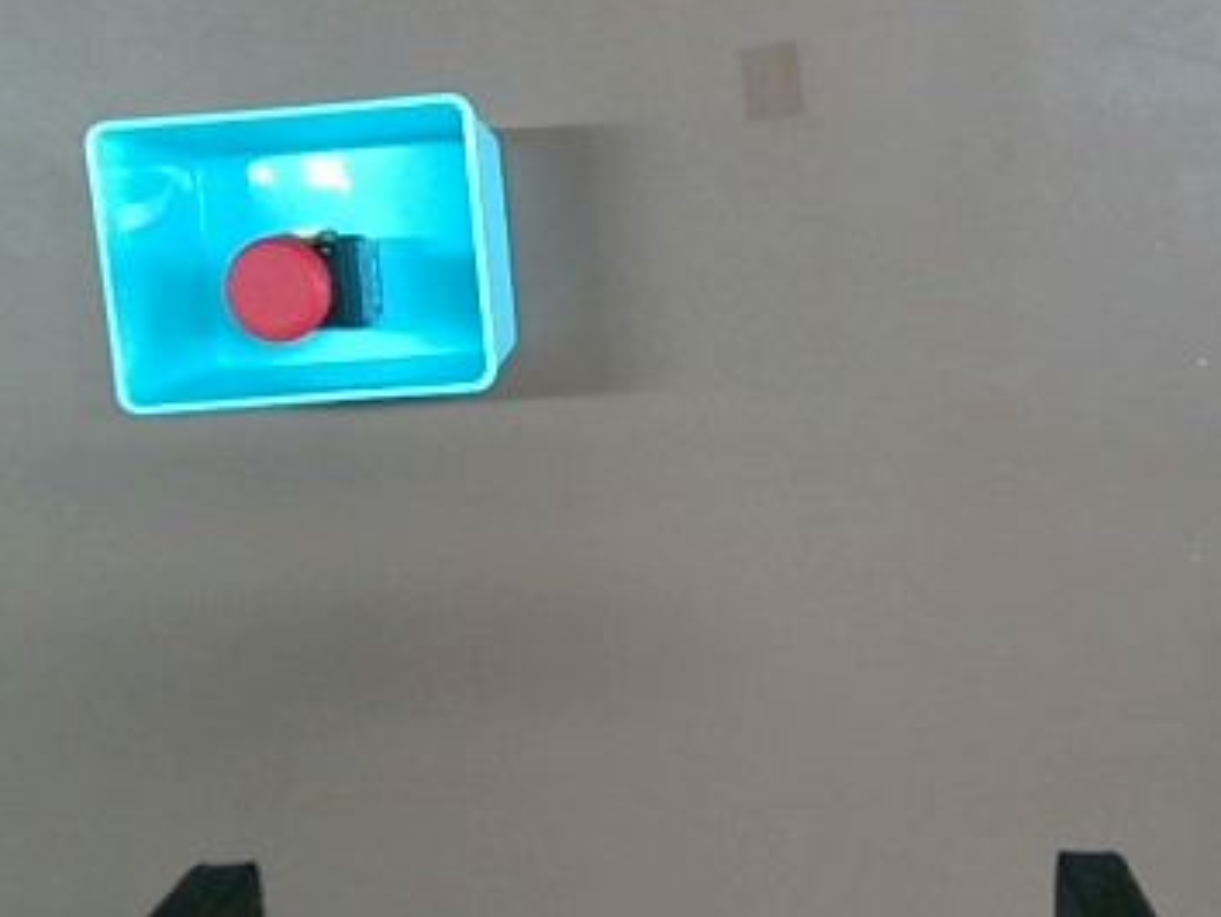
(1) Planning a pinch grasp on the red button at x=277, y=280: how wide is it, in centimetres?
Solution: ~3.8 cm.
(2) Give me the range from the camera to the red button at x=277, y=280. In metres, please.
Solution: ~0.479 m.
